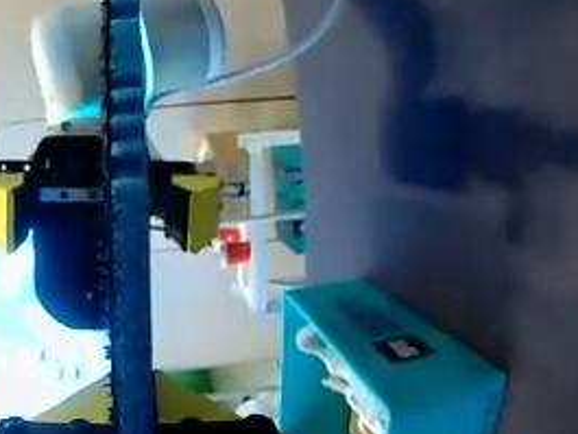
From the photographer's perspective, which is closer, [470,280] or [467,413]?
[467,413]

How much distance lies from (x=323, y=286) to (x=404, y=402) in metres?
0.336

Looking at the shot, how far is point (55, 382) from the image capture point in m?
1.368

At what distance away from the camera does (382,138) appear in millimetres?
643

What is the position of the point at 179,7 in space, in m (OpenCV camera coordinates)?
(-0.086, -0.181, 0.362)

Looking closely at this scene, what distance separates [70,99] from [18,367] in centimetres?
137.0

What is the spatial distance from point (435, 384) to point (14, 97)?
215.6 cm

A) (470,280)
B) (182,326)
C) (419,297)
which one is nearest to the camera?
(470,280)

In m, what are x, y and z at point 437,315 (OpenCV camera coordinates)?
(0.188, 0.117, 0.540)

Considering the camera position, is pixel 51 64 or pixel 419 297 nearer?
pixel 51 64

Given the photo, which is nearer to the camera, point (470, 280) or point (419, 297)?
point (470, 280)

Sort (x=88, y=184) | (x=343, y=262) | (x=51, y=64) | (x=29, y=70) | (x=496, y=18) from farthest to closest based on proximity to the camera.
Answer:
(x=29, y=70) → (x=343, y=262) → (x=496, y=18) → (x=51, y=64) → (x=88, y=184)

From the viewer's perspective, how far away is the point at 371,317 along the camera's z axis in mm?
579

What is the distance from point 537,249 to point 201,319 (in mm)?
2395

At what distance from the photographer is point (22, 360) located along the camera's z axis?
4.333 ft

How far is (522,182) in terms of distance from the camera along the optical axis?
38.7 centimetres

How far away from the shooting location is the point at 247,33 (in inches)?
83.00

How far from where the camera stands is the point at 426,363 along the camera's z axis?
1.478 feet

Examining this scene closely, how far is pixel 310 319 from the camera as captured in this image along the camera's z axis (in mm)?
588

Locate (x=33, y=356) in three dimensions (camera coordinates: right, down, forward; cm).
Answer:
(-82.8, 49.0, 133.2)

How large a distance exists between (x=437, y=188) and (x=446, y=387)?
22.5 cm

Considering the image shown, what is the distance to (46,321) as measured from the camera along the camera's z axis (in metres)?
1.336

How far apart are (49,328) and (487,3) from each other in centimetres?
148.2
